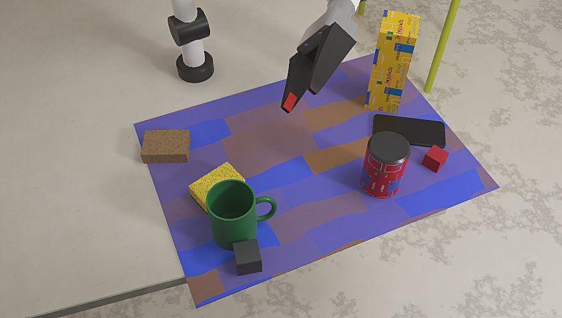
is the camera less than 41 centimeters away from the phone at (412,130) no
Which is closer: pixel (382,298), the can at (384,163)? Comparing how far pixel (382,298) and the can at (384,163) are from the camera, the nearer is the can at (384,163).
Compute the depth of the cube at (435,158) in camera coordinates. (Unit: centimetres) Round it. The distance between the lens and the cube at (435,158) is 95 centimeters.
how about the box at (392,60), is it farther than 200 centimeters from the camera no
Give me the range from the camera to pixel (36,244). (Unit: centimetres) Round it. The distance between the lens and pixel (36,244) is 87 centimeters.
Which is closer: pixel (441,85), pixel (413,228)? Between pixel (413,228) and pixel (441,85), the nearer to the camera turns out to be pixel (413,228).
